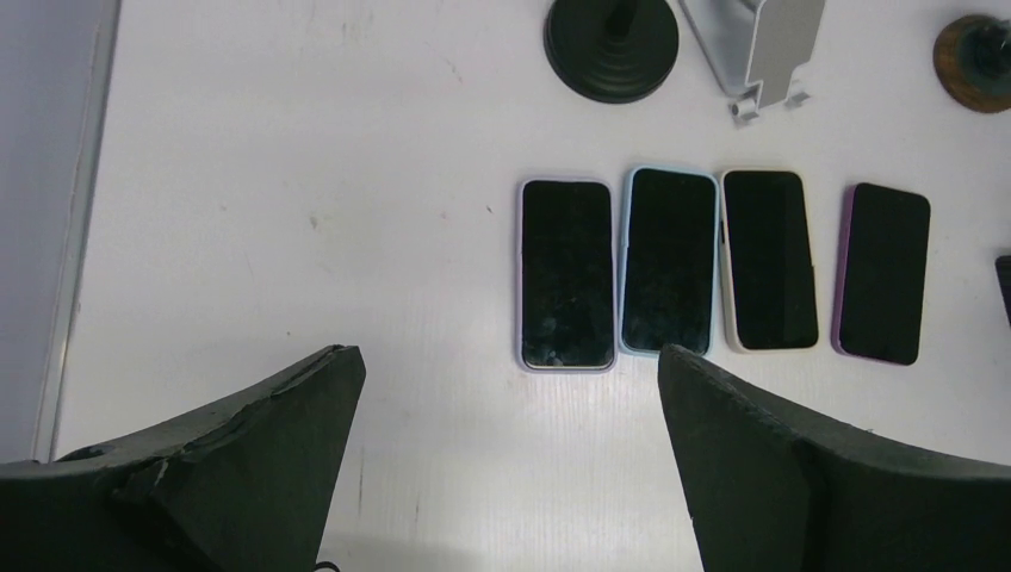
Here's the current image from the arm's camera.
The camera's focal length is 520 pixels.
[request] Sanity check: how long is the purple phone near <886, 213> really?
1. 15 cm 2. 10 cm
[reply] 1. 15 cm
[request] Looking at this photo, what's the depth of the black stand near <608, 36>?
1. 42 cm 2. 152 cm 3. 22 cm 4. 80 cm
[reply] 1. 42 cm
